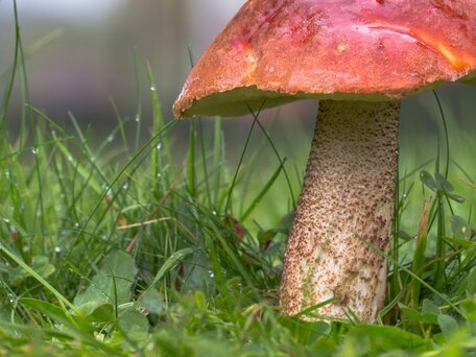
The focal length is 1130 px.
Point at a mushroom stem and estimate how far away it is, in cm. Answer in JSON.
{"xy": [343, 213], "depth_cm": 49.5}
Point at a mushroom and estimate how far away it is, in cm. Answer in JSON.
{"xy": [355, 105], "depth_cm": 49.2}
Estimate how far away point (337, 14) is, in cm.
45.9
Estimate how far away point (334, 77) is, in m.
0.44
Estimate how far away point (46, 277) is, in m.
0.53
